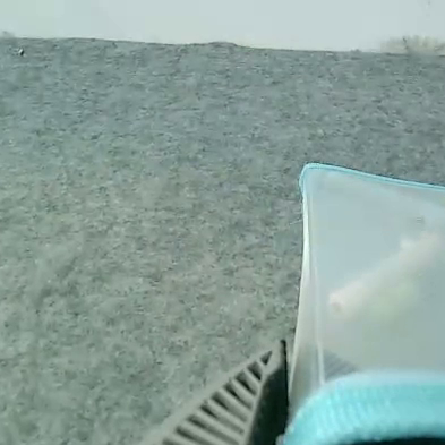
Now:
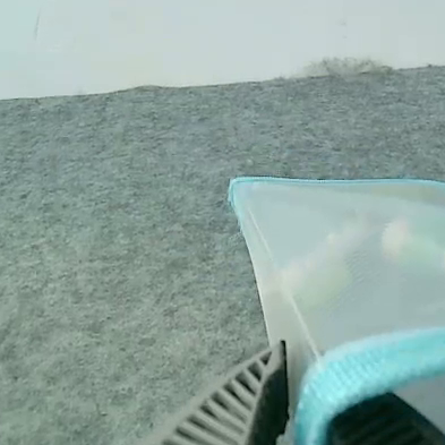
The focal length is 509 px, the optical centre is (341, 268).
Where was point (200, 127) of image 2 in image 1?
[273, 90]
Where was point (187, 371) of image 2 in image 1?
[243, 333]
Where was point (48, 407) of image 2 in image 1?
[105, 347]
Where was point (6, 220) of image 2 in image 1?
[76, 158]
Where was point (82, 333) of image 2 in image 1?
[142, 280]
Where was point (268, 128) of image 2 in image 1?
[341, 100]
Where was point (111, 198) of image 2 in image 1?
[180, 150]
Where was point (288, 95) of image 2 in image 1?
[363, 69]
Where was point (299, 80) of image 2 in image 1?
[376, 56]
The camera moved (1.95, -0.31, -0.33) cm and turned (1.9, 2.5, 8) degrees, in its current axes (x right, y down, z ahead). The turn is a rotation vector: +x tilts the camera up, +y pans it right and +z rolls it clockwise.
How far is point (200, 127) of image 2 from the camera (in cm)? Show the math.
Match in image 1: (273, 90)
Lens distortion: small
With the camera's turn undone = (273, 90) rotated by (-1.9, -2.5, -8) degrees = (228, 120)
Shift in x = 228 − 200 = 28 px
Pixels from centre = 228 − 341 = -113 px
Depth = (focal length × move right − pixels from centre × move ahead) / shift = (509 × 1.95 − (-113) × (-0.33)) / 28 = (992.55 − 37.29) / 28 = 955.26 / 28 = 34.1 cm
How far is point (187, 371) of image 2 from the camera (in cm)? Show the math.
Match in image 1: (243, 333)
Lens distortion: small
With the camera's turn undone = (243, 333) rotated by (-1.9, -2.5, -8) degrees = (231, 366)
Shift in x = 231 − 187 = 44 px
Pixels from centre = 231 − 341 = -110 px
Depth = (focal length × move right − pixels from centre × move ahead) / shift = (509 × 1.95 − (-110) × (-0.33)) / 44 = (992.55 − 36.3) / 44 = 956.25 / 44 = 21.7 cm
